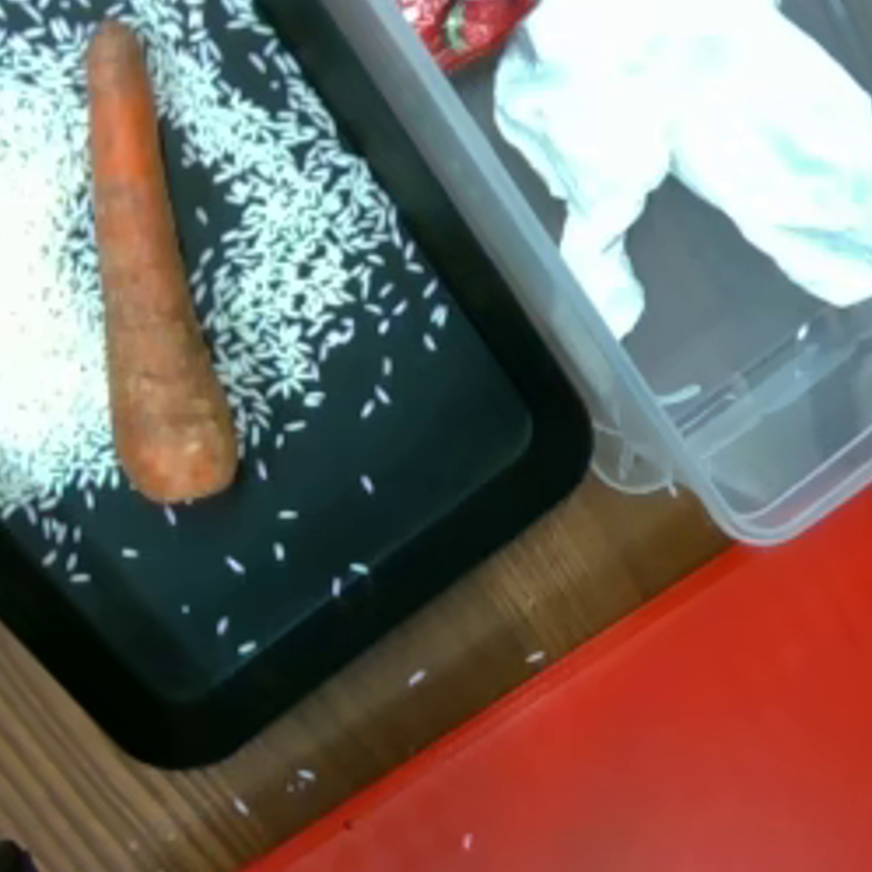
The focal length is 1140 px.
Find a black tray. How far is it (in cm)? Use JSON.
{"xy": [471, 460], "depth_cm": 41.4}
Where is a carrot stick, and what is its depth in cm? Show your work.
Location: (173, 446)
Opposite edges: (94, 32), (188, 499)
Apparent size = sqrt((188 - 94)^2 + (499 - 32)^2) = 476 px
Actual size ≈ 14.2 cm
Distance from the camera = focal length * actual size / apparent size = 1140 * 14.2 / 476 = 34.0 cm
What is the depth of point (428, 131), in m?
0.34
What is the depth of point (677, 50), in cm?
36.8
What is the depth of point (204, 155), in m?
0.36
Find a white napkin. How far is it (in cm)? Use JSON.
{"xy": [663, 78], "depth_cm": 37.4}
